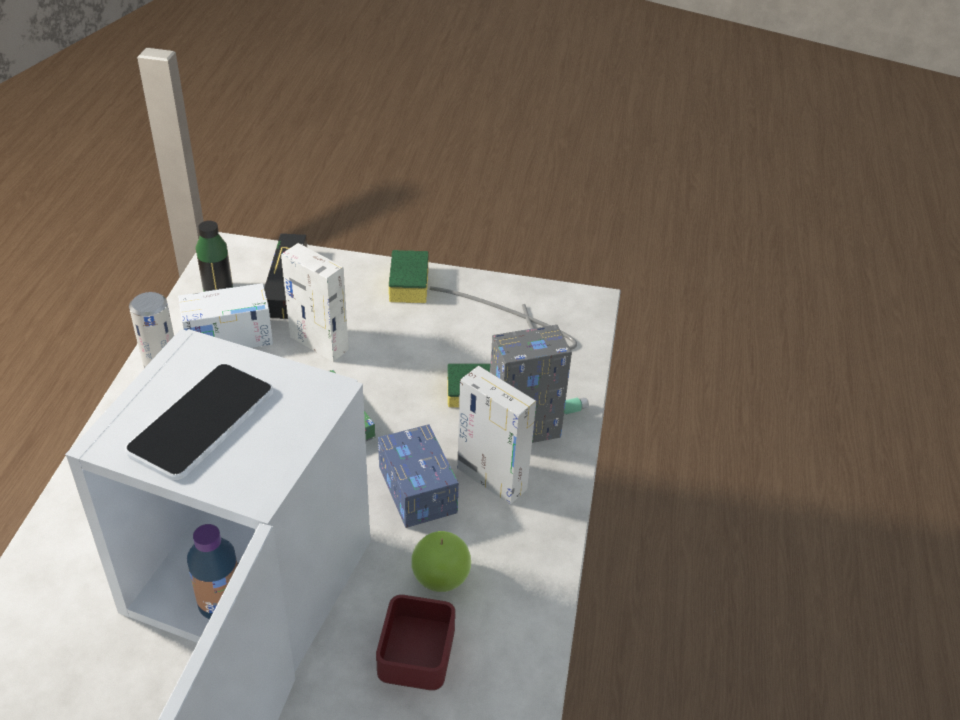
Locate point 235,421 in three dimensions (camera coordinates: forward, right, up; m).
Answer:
(1.142, -0.262, -0.066)

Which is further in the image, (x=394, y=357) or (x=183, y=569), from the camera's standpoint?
(x=394, y=357)

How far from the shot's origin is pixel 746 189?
10.984 feet

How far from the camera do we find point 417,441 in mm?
1445

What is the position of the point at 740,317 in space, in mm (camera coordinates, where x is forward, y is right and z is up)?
(2882, 703, 115)

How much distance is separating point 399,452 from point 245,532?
0.737 feet

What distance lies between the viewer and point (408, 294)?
5.725 feet

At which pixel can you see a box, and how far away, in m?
(418, 475), 1.401 m

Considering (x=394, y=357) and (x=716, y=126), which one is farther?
(x=716, y=126)

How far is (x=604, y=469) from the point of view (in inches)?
96.75

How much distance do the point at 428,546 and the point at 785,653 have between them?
1104 mm

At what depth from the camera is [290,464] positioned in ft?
3.644

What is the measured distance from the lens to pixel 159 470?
108.9 cm

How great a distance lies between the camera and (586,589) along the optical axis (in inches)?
87.01

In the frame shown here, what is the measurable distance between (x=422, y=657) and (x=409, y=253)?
0.751m

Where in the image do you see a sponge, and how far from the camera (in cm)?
(408, 276), 175.0 cm

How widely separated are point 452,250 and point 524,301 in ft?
4.289

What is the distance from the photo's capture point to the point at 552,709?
122.9 centimetres

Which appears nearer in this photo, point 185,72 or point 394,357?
point 394,357
